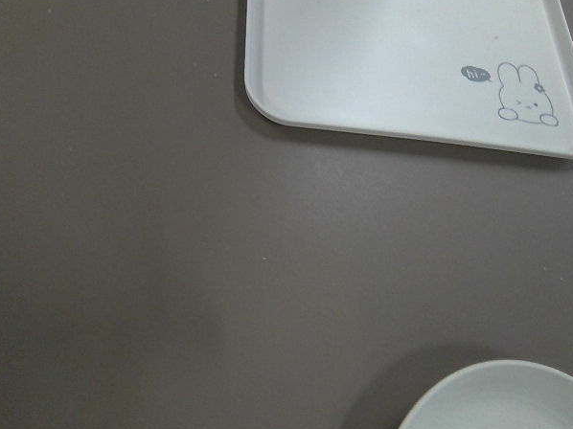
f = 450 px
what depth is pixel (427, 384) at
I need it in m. Roughly 0.279 m.
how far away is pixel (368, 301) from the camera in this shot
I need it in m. Roughly 0.291 m.
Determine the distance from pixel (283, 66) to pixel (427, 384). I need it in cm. Roughly 24.9 cm.
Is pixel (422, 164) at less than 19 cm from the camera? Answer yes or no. No.
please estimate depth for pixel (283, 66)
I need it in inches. Roughly 13.6 in.
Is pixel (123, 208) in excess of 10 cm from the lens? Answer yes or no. Yes.
